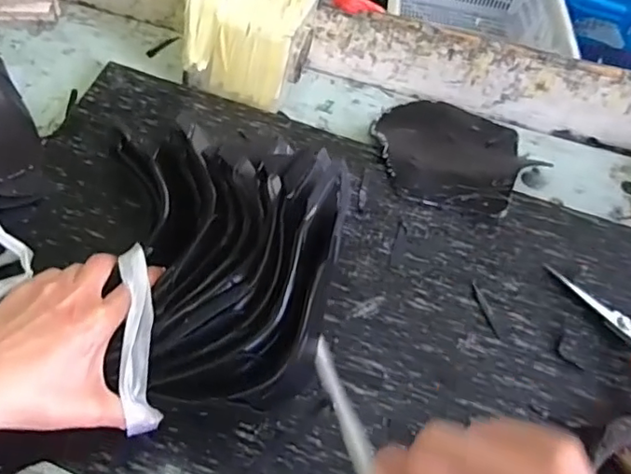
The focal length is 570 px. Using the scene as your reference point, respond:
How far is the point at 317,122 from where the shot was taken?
2.205 ft

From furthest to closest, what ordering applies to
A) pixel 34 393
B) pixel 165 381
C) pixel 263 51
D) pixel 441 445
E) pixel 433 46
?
pixel 433 46, pixel 263 51, pixel 165 381, pixel 34 393, pixel 441 445

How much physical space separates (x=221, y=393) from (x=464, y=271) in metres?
0.29

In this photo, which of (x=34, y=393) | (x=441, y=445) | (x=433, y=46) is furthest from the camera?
(x=433, y=46)

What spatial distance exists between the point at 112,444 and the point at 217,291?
16.0 cm

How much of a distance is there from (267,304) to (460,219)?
0.29m

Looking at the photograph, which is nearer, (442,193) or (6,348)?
(6,348)

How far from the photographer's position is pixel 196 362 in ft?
1.17

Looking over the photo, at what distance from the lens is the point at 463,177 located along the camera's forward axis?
613 mm

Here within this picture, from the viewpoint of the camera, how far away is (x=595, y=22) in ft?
5.36

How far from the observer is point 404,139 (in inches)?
25.63

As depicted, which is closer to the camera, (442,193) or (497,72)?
(442,193)

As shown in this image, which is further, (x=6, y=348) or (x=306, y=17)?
(x=306, y=17)

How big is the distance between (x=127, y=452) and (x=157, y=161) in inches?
9.12

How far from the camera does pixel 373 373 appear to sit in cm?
49.7

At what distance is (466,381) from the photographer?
0.51m

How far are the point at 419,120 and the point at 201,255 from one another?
0.38 meters

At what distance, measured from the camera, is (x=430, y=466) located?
24.7 centimetres

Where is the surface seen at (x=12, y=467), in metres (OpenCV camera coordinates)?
(-0.213, 0.161, 0.389)

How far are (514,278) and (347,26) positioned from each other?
1.112ft

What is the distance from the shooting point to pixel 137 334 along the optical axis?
369 mm

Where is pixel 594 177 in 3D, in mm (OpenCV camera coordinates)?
(312, -69, 686)

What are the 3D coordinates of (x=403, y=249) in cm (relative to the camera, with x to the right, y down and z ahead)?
(8.2, 1.1, 56.5)
